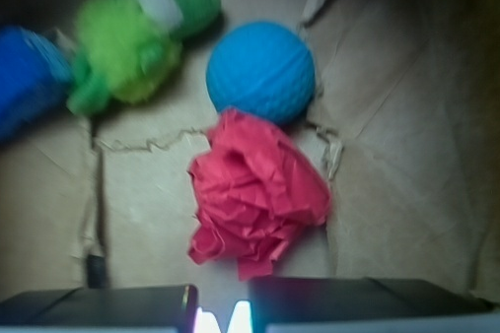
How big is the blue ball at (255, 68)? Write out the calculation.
Actual size ~ 4.0 cm
Endpoints: (210, 59), (315, 81)
Size in the image = sqrt((315 - 210)**2 + (81 - 59)**2) = 107 px
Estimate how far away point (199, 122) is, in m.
0.150
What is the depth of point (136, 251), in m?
0.150
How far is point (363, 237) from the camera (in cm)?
13.1
